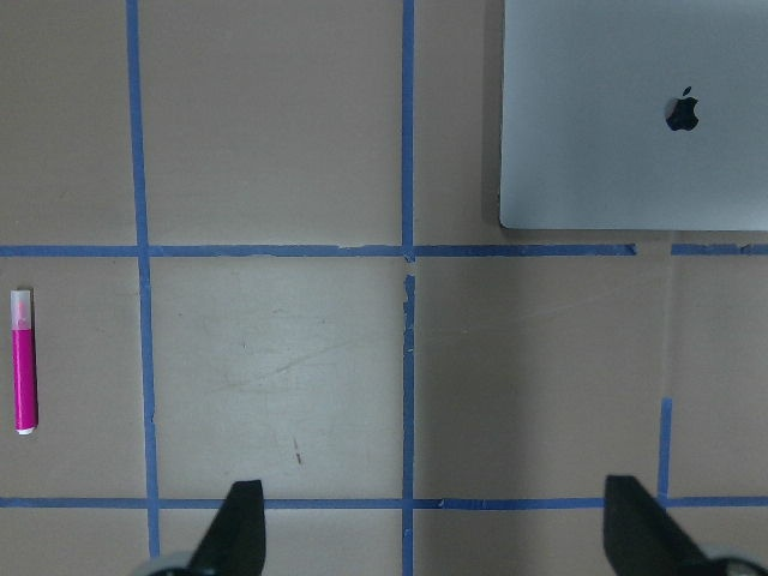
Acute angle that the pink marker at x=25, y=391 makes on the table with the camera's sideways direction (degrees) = 90
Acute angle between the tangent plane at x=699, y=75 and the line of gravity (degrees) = 89
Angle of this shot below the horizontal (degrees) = 84
